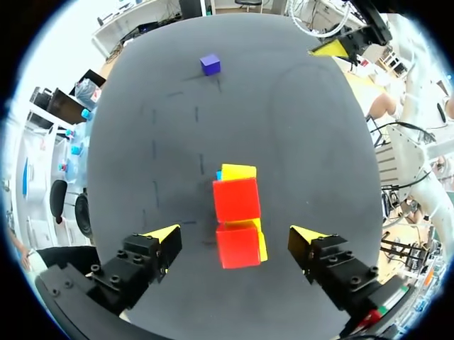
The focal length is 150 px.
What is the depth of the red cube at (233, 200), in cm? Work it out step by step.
True size ≈ 3.1 cm
Edge pixels: (214, 202), (258, 198)
Size in pixels = √((258 − 214)² + (202 − 198)²) = 44 px
Distance from the camera = focal length × true size ÷ size in pixels = 150 × 3.1 ÷ 44 = 10.6 cm
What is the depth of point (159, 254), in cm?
7.1
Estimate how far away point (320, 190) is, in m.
0.221
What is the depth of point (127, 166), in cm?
22.7
